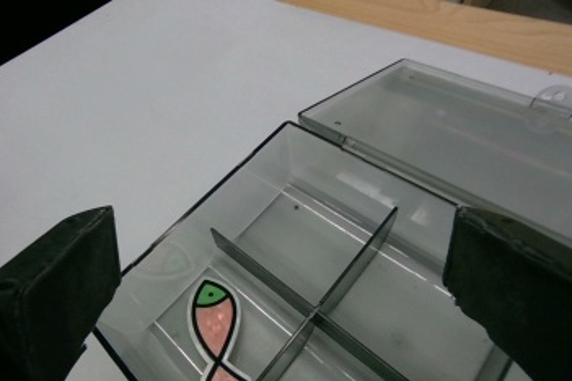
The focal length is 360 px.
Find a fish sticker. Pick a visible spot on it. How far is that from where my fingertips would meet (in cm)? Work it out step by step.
Where the fingertips would meet: pixel (276, 215), depth ≈ 11.2 cm
Fish sticker: pixel (214, 305), depth ≈ 16.3 cm
Ahead = object depth - fingertip depth = 16.3 - 11.2 = 5.1 cm
Right of the fingertips ≈ -2.5 cm
Down from the fingertips ≈ 4.4 cm
Distance = √(ahead² + right² + down²) = √(5.1² + (-2.5)² + 4.4²) = 7.2 cm
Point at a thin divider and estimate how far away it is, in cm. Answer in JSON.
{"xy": [336, 292], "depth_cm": 14.3}
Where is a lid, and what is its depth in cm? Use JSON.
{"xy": [492, 145], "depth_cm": 19.6}
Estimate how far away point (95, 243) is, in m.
0.078
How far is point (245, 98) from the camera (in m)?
0.258
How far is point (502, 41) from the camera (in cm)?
27.9
